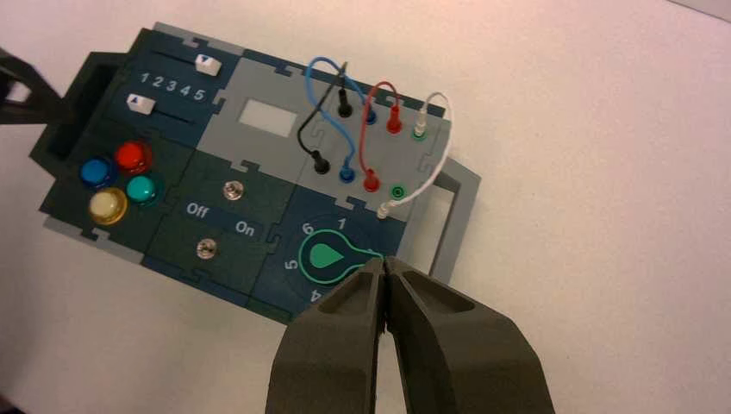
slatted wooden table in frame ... No
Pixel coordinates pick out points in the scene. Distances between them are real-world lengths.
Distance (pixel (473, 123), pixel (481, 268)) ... 15.5 centimetres
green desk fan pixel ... Not in this picture
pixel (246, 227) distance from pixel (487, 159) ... 25.2 centimetres
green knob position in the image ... (330, 257)
